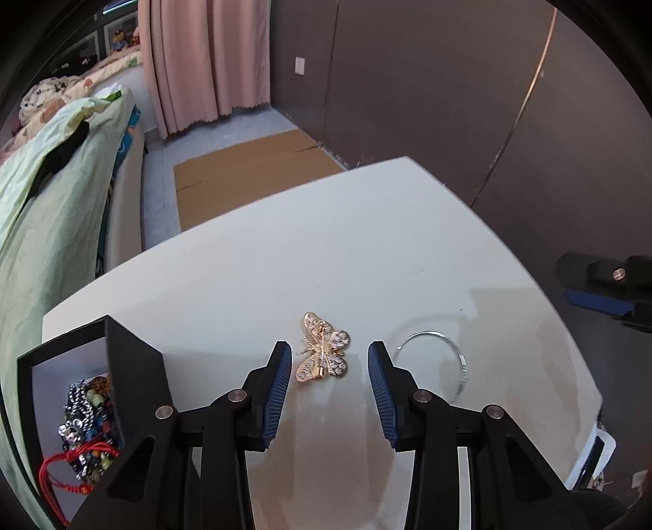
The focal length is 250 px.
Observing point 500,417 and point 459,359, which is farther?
point 459,359

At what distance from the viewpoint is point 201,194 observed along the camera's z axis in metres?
0.836

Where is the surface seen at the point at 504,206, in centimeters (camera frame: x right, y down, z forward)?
(40.7, -17.9, 45.5)

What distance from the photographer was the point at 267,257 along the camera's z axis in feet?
0.568

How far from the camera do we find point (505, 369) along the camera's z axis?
14.0 centimetres

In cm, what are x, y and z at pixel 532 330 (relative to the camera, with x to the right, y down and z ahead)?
(17.0, 3.9, 15.5)

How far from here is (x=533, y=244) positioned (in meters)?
0.419

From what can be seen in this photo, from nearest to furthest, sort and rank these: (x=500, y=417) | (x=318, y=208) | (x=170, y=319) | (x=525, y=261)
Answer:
1. (x=500, y=417)
2. (x=170, y=319)
3. (x=318, y=208)
4. (x=525, y=261)

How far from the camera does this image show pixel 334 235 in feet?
0.617

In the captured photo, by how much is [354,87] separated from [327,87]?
0.629ft

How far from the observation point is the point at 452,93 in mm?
417

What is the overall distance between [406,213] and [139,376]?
22.5cm

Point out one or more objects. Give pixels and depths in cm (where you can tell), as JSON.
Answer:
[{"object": "gold butterfly brooch", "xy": [323, 349], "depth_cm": 14.3}, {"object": "white table", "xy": [326, 245], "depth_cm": 18.3}, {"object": "black jewelry box", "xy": [122, 367], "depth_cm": 7.9}, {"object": "green quilt", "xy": [49, 212]}, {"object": "dark wall", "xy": [448, 82]}, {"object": "thin silver ring bangle", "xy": [433, 363]}]

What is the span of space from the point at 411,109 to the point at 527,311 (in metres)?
0.640

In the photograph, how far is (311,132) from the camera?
1063 millimetres

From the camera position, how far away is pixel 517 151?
36.0cm

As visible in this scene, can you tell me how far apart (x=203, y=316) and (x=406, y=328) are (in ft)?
0.429

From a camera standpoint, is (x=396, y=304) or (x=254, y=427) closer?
(x=254, y=427)
